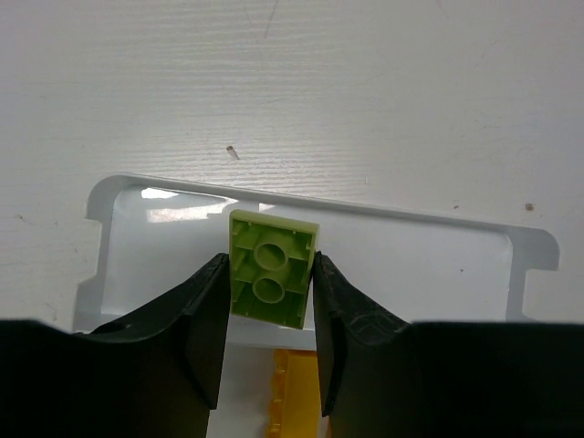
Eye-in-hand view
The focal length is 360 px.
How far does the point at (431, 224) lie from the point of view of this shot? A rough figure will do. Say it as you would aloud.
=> Two hundred thirty-two millimetres.
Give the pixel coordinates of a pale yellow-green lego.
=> (272, 276)
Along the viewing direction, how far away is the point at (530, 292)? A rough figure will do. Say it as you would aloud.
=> Two hundred forty-five millimetres.
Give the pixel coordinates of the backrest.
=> Not found.
